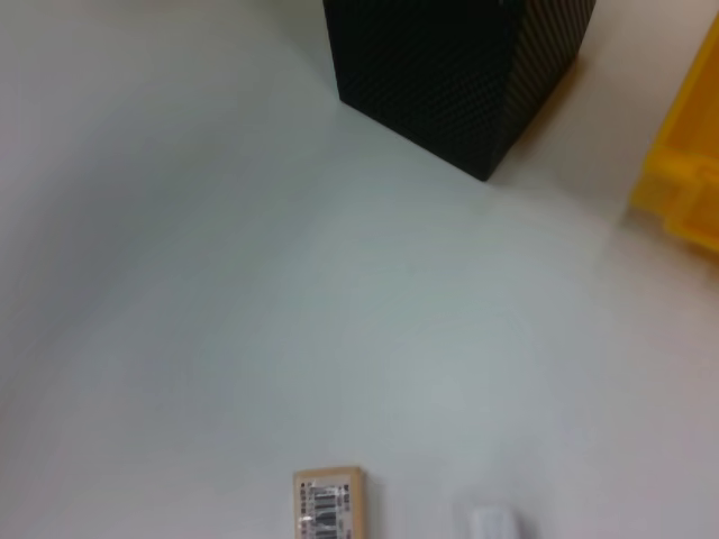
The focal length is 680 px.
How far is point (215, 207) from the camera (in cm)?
26.8
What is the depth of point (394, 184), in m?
0.266
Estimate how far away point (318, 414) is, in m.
0.237
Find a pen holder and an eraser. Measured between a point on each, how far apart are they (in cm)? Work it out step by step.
Pen holder: pixel (461, 67), depth ≈ 21.1 cm
Eraser: pixel (328, 506), depth ≈ 21.5 cm
Offset across the image ≈ 14.3 cm
Depth offset = 21.5 - 21.1 = 0.4 cm
Straight-line distance = sqrt(offset across the image^2 + depth offset^2) = sqrt(14.3^2 + 0.4^2) = 14.3 cm
